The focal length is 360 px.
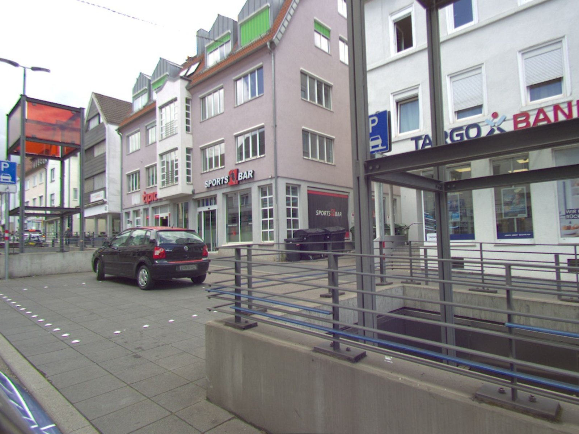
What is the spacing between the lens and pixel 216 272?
1271 cm

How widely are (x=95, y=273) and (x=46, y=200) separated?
4141cm

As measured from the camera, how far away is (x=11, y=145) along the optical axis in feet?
42.4

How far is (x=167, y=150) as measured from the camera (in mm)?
22798

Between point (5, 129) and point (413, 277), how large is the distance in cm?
1516

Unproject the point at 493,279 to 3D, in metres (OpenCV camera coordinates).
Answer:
(5.92, 1.76, 10.24)

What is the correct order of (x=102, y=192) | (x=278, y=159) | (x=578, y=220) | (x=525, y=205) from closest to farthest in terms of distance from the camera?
(x=578, y=220) < (x=525, y=205) < (x=278, y=159) < (x=102, y=192)

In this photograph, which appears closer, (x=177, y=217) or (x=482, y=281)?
(x=482, y=281)

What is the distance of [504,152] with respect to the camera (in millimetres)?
10173

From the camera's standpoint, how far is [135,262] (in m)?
8.60

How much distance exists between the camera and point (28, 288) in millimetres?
8839

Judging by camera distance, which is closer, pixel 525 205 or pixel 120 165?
pixel 525 205

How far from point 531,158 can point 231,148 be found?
13877 millimetres

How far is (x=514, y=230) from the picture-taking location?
1020 cm

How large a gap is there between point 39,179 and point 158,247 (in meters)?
47.6

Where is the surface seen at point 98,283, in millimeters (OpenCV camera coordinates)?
(-4963, 1670, 9640)

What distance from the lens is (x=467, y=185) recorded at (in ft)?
13.1

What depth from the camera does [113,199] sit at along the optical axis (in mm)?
31564

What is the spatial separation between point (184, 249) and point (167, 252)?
43cm

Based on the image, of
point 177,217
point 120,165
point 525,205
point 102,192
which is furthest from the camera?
point 102,192

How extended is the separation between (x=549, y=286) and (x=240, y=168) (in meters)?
14.1

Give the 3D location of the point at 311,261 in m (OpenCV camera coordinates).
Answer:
(0.98, 1.96, 16.30)

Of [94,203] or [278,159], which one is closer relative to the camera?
[278,159]
